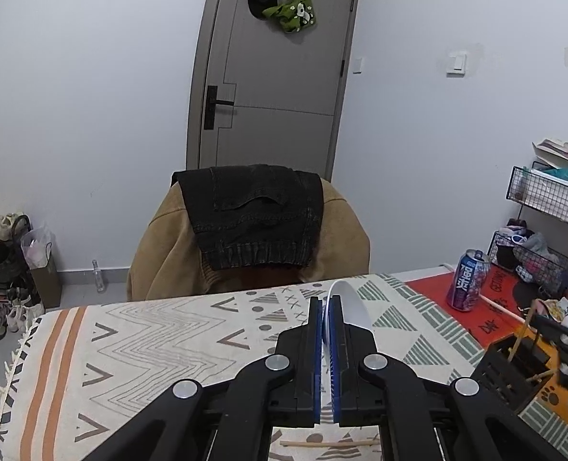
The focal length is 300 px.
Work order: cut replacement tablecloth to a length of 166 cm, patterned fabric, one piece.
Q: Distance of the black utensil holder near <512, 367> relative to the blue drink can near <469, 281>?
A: 289 mm
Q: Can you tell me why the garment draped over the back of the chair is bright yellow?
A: The garment draped over the chair back is dark, not bright yellow.
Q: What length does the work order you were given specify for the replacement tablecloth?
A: 166 cm
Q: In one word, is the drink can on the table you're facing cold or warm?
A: Unknown
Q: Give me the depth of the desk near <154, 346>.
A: 354 mm
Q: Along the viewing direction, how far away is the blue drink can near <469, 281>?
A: 457 mm
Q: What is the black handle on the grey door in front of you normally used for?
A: Opening and closing the door
